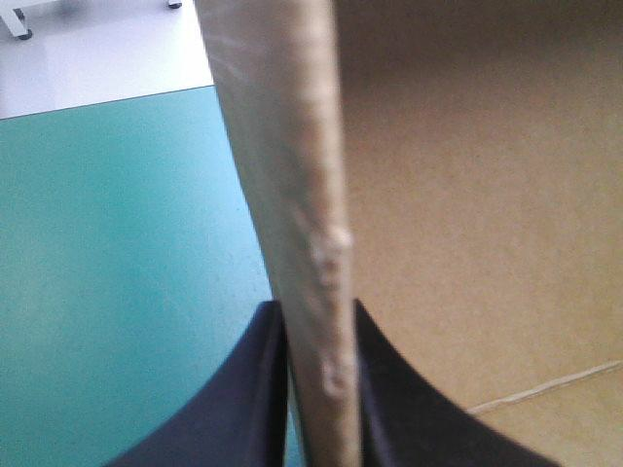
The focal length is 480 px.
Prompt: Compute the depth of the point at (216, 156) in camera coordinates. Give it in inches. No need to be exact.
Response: In camera coordinates, the point at (216, 156) has a depth of 21 in.

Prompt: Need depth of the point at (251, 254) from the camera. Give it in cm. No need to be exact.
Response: The point at (251, 254) has a depth from the camera of 47 cm.

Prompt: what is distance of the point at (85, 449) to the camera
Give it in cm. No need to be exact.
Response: The estimated depth of the point at (85, 449) from the camera is 38 cm.

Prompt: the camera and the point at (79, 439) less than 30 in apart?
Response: Yep.

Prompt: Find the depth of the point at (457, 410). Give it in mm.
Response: The point at (457, 410) has a depth from the camera of 71 mm.

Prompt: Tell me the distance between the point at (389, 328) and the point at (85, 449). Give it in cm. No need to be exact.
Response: The vector from the point at (389, 328) to the point at (85, 449) has a length of 31 cm.

